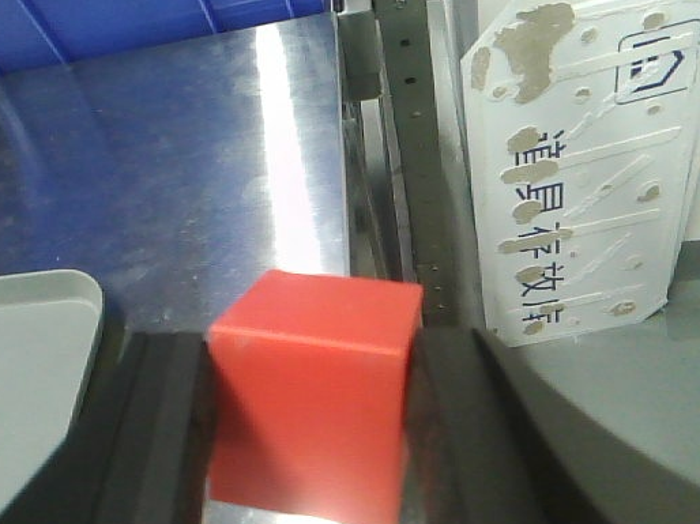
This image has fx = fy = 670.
In the real world, how wide is the red block?
Answer: 31 mm
